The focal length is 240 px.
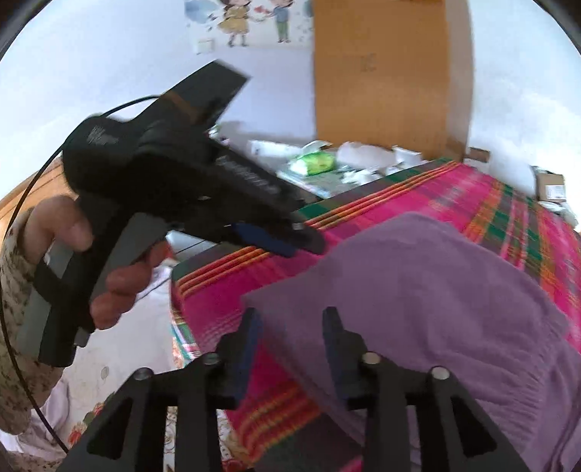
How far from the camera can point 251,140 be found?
3.892ft

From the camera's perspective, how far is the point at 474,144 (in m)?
1.030

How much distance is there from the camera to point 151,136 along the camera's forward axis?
0.074 meters

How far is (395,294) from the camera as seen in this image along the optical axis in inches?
6.29

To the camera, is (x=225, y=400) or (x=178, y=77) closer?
(x=225, y=400)

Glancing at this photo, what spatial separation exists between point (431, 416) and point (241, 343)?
0.248 ft

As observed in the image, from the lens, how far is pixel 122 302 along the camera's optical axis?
0.313 feet

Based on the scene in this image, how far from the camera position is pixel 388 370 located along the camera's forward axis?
0.208ft

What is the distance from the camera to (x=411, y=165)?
0.572 metres

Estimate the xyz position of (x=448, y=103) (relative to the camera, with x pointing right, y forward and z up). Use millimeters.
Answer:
(633, 673, 553)

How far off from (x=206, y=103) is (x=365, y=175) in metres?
0.599

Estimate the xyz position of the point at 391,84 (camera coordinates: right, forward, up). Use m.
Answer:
(0.452, 0.833, 0.700)

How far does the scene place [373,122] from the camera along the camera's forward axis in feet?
3.330

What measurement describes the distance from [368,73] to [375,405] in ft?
4.083

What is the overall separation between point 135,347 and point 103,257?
103.0 cm

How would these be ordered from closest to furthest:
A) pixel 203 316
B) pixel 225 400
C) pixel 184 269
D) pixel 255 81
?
pixel 225 400
pixel 203 316
pixel 184 269
pixel 255 81

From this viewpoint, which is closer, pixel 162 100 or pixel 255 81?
pixel 162 100

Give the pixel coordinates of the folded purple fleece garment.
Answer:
[427, 290]
